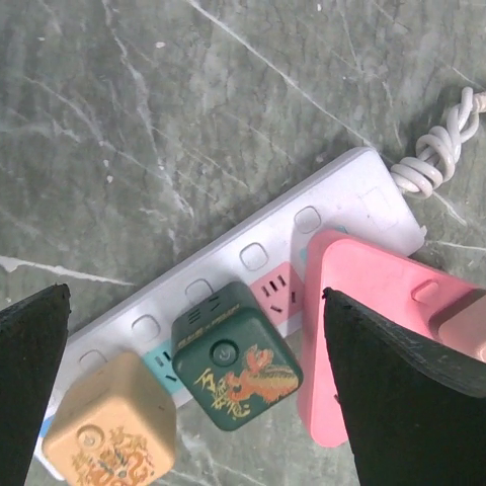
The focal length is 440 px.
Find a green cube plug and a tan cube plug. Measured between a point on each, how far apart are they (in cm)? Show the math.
Green cube plug: at (235, 353), depth ≈ 22.6 cm
Tan cube plug: at (108, 426), depth ≈ 22.9 cm
Difference in the image plane ≈ 7.7 cm
Depth difference = 22.9 - 22.6 = 0.3 cm
Distance = √(difference in the image plane² + depth difference²) = √(7.7² + 0.3²) = 7.7 cm
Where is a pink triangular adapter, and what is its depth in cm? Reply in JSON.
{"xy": [381, 294], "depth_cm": 25.9}
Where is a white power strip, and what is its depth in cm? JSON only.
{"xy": [331, 208], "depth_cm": 28.0}
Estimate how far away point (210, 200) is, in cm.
30.4
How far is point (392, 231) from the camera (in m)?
0.285
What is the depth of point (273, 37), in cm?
28.9
